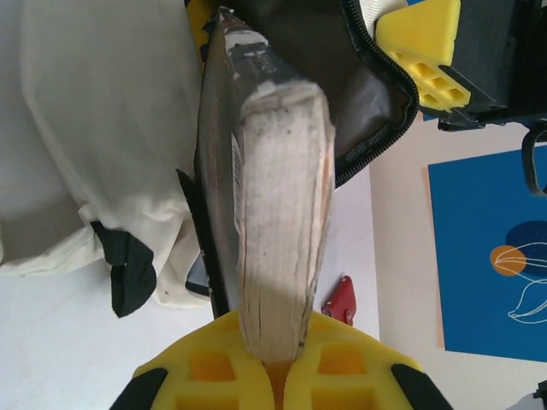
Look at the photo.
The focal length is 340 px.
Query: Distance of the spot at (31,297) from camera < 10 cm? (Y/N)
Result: N
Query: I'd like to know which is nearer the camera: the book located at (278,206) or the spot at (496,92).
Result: the book located at (278,206)
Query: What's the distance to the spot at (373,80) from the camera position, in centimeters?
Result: about 16.5 cm
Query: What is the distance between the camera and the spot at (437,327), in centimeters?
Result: about 72.9 cm
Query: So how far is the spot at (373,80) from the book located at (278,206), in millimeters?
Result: about 134 mm
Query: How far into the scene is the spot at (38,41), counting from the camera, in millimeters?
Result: about 236 mm
